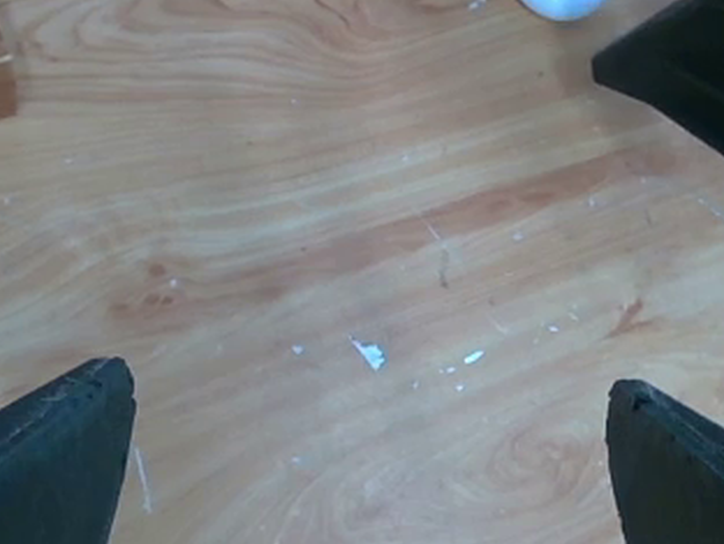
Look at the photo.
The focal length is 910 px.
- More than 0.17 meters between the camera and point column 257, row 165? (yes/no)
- Yes
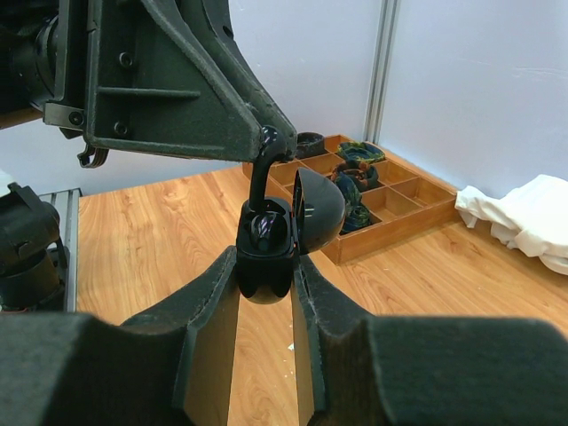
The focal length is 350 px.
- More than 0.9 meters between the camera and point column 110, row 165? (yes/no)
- No
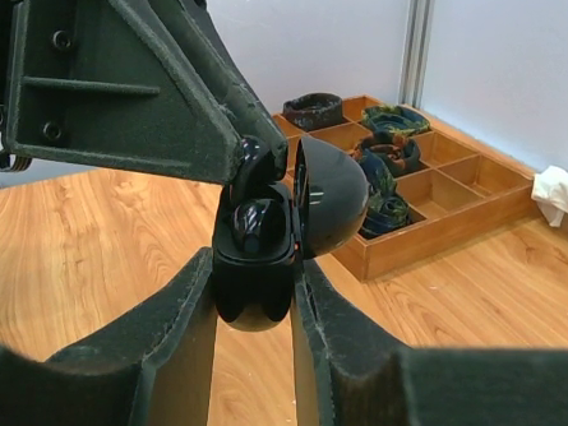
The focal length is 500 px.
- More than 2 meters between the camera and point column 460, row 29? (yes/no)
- No
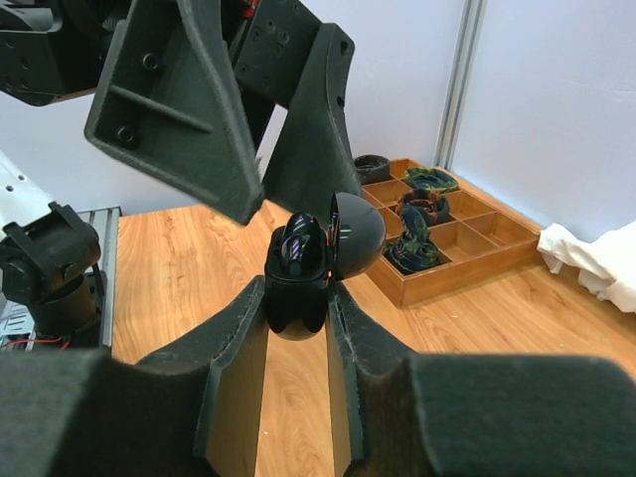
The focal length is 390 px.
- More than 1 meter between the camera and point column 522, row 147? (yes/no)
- No
